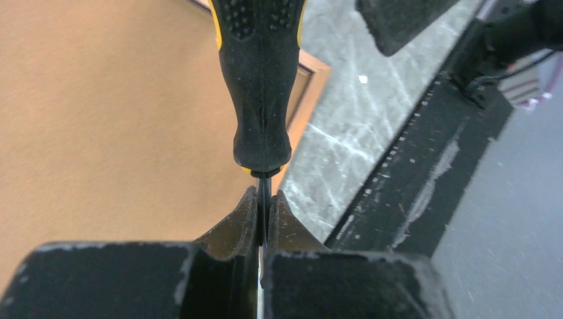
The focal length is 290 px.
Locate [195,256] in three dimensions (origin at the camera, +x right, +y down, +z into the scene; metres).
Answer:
(-0.011, 0.013, 0.038)

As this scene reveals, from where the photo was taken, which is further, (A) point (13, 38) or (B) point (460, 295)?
(B) point (460, 295)

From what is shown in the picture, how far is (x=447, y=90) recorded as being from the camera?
378 mm

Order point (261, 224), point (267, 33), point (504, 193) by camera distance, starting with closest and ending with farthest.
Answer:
point (267, 33), point (261, 224), point (504, 193)

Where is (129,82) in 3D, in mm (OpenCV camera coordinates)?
(-139, -72, 260)

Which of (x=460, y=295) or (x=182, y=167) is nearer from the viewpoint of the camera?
(x=182, y=167)

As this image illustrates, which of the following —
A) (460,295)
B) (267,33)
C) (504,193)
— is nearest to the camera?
(267,33)

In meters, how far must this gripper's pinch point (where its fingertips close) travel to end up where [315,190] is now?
0.166

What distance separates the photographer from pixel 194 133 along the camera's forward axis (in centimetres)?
26.9

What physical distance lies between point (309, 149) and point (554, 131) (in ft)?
1.333

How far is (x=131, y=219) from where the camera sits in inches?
9.79

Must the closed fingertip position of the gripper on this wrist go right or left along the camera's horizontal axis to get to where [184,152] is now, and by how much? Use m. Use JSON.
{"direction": "left", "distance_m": 0.083}

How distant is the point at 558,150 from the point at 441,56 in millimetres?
246

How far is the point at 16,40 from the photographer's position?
0.232m

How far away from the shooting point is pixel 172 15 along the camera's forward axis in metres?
0.280

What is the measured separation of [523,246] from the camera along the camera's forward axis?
39.1cm

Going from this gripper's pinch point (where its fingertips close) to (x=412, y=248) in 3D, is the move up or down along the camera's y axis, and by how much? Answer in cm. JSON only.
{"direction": "down", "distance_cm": 8.5}

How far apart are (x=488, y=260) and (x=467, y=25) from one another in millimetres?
325

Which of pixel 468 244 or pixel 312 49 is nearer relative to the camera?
pixel 312 49

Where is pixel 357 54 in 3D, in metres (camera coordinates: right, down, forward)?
(0.092, -0.127, 0.342)

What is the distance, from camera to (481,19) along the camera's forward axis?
1.343ft

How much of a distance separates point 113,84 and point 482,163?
17.55 inches

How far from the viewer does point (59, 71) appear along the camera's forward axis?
23.9 cm

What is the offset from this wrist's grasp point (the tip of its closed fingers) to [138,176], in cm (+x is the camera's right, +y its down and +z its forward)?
(-12.0, -0.4, 10.3)

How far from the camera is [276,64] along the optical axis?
0.080m

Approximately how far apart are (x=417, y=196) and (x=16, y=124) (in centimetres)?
40.2

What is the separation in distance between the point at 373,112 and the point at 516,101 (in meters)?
0.246
